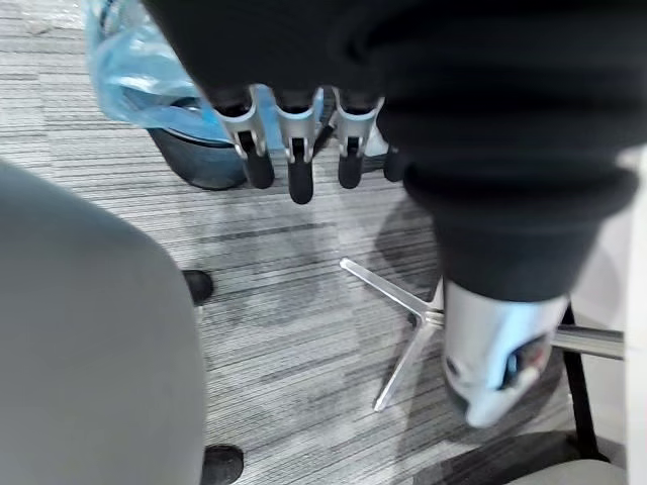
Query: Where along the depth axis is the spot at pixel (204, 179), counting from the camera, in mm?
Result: roughly 521 mm
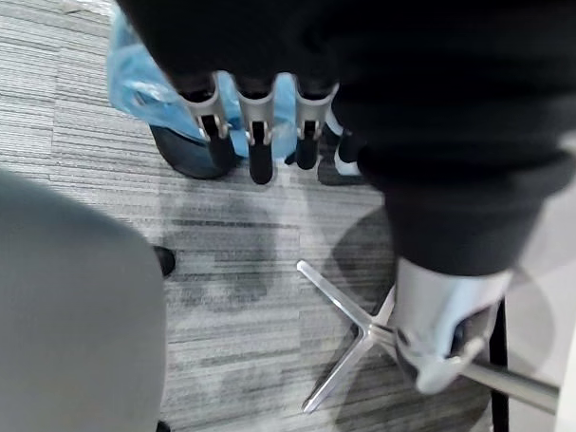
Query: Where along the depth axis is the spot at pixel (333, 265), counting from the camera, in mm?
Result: roughly 691 mm
